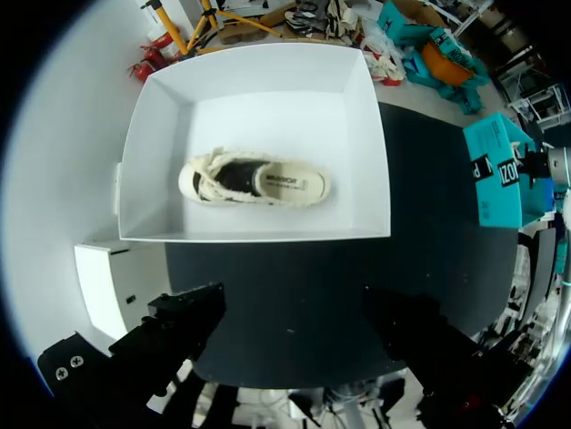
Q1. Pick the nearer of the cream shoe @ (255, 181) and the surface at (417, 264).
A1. cream shoe @ (255, 181)

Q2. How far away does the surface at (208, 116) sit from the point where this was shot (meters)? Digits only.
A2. 0.353

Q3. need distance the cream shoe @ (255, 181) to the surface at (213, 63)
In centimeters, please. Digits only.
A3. 23.8

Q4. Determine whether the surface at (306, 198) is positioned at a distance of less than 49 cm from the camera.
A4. Yes

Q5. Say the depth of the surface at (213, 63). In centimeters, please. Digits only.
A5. 24.3

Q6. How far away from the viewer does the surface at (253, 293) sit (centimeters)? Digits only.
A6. 34.2

